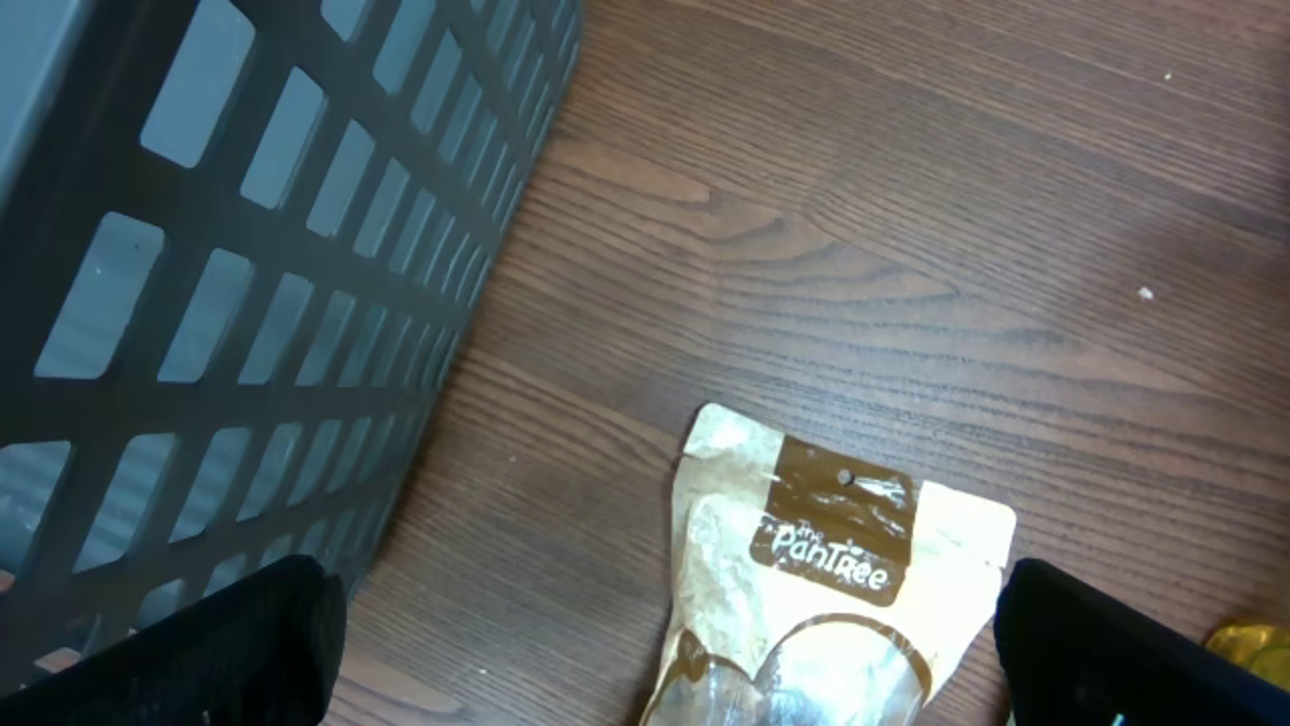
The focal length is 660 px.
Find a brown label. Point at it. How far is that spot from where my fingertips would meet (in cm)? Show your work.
Where the fingertips would meet: pixel (641, 596), depth ≈ 9.5 cm
Brown label: pixel (835, 533), depth ≈ 30.2 cm
Forward = object depth − fingertip depth = 30.2 − 9.5 = 20.7 cm
Right of the fingertips ≈ 8.8 cm
Down from the fingertips ≈ 4.4 cm
Total distance = √(forward² + right² + down²) = √(20.7² + 8.8² + 4.4²) = 22.9 cm
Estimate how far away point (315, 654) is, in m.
0.09
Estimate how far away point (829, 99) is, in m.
0.33
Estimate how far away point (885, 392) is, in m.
0.32
